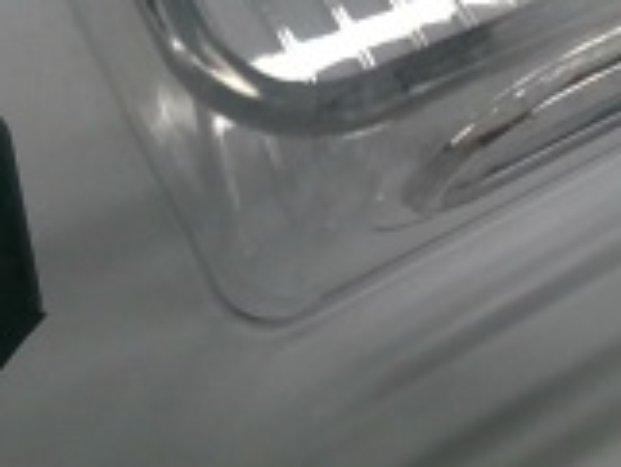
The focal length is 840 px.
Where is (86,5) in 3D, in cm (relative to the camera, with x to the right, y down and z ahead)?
(-3.4, -3.6, 13.3)

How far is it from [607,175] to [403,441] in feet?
0.18

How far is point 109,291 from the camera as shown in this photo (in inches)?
4.74

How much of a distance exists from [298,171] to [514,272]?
3.6 centimetres

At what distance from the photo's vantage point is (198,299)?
0.398ft

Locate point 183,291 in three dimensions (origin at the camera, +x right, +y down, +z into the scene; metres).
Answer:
(-0.018, 0.008, 0.121)

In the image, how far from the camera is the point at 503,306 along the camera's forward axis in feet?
0.41

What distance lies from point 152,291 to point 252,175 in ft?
0.07

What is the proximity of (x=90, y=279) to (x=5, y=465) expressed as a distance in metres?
0.03

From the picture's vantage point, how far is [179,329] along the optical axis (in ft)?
0.39

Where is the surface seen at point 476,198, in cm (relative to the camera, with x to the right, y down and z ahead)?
(2.6, -0.5, 13.0)

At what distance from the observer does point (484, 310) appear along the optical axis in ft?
0.41

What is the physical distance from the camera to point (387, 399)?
11.9 centimetres

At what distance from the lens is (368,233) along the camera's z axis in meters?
0.13

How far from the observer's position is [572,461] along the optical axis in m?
0.12

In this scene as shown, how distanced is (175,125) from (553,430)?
72mm

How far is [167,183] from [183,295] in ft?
0.06

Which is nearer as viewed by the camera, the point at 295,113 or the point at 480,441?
the point at 295,113

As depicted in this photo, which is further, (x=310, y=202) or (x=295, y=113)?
(x=310, y=202)

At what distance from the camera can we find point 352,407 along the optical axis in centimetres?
11.8
